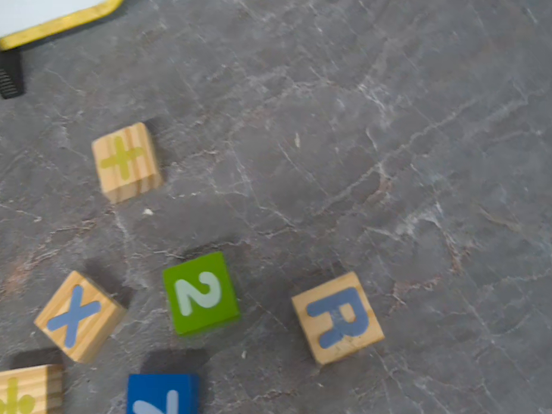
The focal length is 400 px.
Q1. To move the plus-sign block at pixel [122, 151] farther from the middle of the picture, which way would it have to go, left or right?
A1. left

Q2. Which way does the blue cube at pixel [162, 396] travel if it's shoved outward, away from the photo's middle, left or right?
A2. left

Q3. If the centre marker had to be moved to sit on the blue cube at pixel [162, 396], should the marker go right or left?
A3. left

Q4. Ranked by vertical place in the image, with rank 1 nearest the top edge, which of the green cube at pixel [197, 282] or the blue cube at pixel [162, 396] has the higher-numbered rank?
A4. the blue cube

